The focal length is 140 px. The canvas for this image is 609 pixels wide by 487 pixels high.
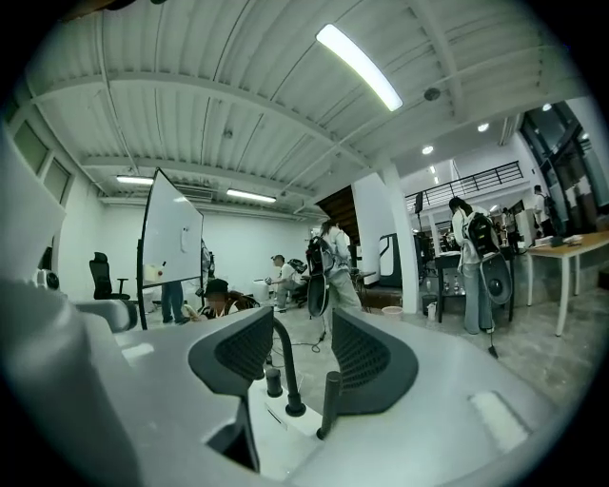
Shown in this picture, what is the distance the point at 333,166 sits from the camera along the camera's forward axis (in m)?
2.754

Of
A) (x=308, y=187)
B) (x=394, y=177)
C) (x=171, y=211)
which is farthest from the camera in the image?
(x=308, y=187)

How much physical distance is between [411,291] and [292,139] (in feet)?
9.703

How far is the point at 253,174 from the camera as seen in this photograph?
2813 millimetres

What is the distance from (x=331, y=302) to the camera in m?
1.454

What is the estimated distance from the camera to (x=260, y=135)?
1.840 m

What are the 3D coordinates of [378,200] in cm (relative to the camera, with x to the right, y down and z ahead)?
(178.9, -91.6, 312.9)

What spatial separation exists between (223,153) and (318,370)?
317.2 centimetres

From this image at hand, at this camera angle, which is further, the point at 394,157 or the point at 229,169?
the point at 229,169

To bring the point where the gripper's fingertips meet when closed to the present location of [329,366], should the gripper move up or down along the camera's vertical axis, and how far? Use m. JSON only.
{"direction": "down", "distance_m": 1.043}

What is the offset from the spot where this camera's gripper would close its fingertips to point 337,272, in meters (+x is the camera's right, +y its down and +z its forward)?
(0.362, 0.299, 1.338)

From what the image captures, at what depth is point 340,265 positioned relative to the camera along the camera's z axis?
1.448 m

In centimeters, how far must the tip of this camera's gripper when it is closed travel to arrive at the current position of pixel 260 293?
366.4

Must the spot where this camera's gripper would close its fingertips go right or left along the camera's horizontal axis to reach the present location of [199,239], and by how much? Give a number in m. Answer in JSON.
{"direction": "left", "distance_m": 1.396}

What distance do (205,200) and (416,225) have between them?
27.812ft

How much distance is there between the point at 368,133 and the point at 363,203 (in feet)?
4.657

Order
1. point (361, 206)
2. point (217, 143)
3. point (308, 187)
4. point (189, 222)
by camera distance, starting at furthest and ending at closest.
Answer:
point (308, 187) → point (361, 206) → point (217, 143) → point (189, 222)

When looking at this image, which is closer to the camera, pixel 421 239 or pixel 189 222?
pixel 189 222

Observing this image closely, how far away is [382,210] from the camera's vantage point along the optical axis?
3.103 m

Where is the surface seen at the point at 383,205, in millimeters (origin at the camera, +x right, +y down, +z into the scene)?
(1926, -790, 3156)

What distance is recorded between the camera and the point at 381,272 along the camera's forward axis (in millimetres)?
2627

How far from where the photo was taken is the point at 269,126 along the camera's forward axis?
66.70 inches

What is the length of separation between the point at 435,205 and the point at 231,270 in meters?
8.617

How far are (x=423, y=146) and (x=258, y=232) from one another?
14.202ft

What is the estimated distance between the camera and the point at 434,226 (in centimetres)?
531.6

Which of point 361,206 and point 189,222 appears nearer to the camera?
point 189,222

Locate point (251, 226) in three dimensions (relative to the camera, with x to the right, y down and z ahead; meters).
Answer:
(-1.512, -0.348, 4.081)
